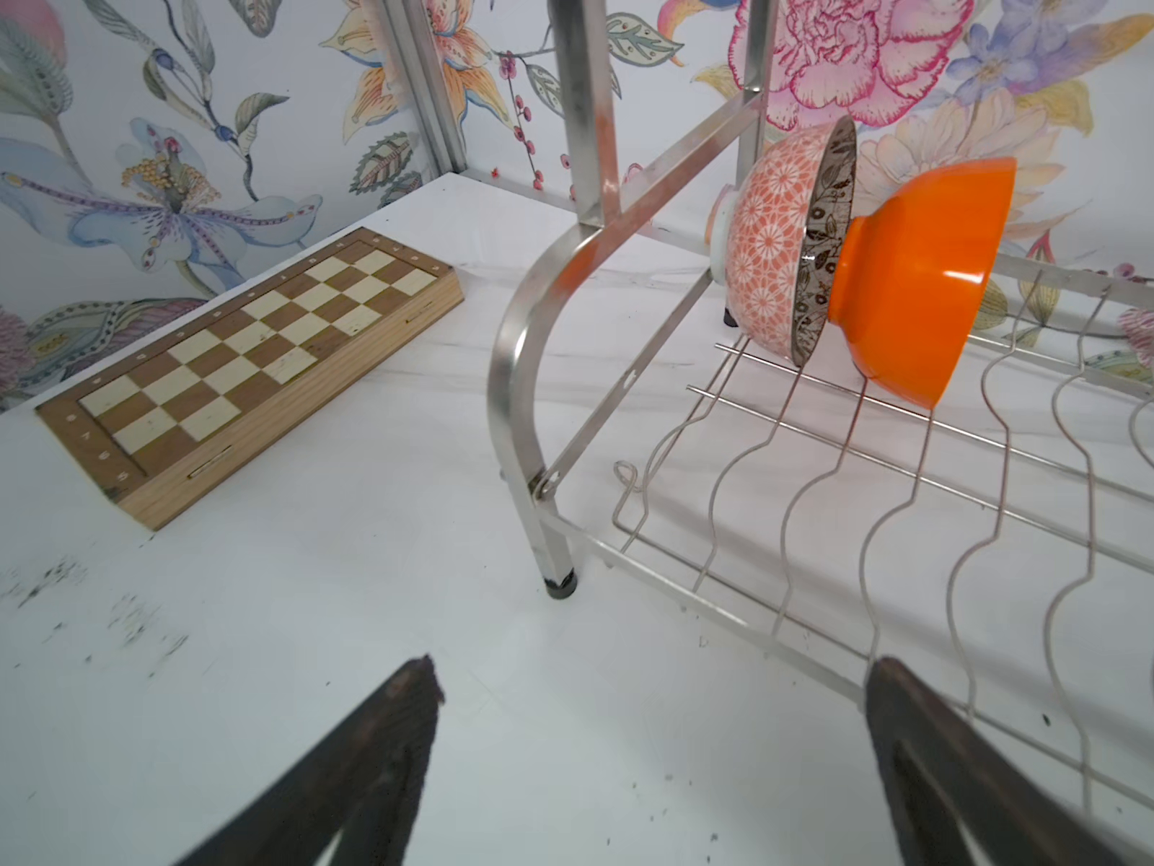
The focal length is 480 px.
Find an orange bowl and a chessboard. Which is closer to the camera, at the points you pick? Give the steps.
Orange bowl: at (916, 260), depth ~ 20.6 cm
Chessboard: at (166, 422), depth ~ 28.5 cm
Compare the depths: 20.6 < 28.5
Closer: orange bowl
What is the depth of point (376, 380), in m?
0.344
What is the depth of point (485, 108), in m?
0.550
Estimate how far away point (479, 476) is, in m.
0.292
